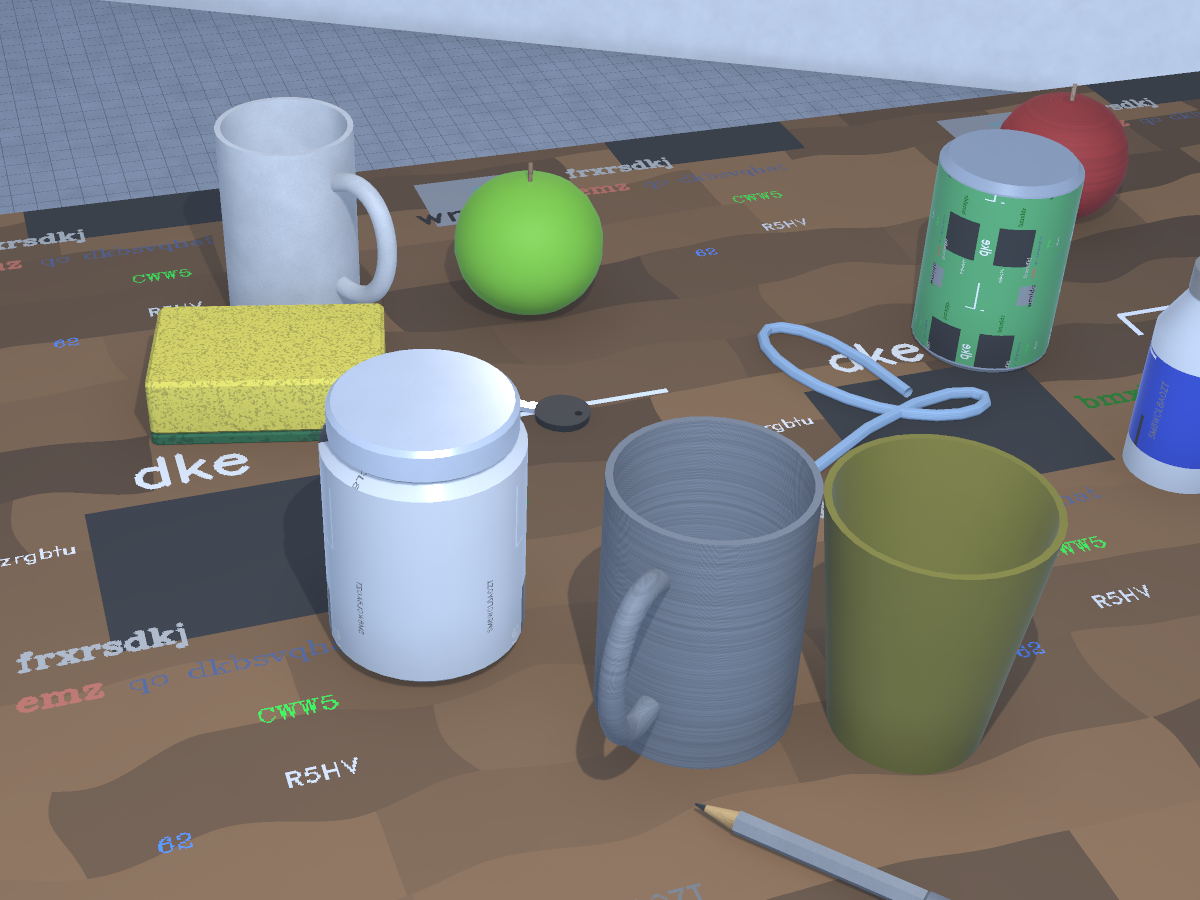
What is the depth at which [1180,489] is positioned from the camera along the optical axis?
0.868 meters

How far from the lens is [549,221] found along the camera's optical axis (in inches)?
36.78

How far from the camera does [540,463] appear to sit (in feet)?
2.849

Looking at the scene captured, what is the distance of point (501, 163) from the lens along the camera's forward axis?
113.1 cm

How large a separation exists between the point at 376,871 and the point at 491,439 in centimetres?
16.6

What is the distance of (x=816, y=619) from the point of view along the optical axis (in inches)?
30.77

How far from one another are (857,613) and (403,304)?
40.4 centimetres

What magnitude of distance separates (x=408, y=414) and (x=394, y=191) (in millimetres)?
432

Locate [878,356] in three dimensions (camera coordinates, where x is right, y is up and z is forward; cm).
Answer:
(15.0, 5.0, 96.1)

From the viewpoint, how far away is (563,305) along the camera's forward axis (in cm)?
96.3

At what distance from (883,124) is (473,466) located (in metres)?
0.617

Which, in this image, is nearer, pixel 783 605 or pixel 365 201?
pixel 783 605

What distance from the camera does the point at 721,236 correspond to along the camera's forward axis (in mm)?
1064

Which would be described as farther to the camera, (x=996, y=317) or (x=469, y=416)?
(x=996, y=317)

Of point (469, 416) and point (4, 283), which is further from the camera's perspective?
point (4, 283)

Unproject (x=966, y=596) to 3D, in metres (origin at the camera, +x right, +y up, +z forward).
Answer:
(0.131, -0.052, 0.638)

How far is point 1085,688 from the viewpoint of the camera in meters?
0.752

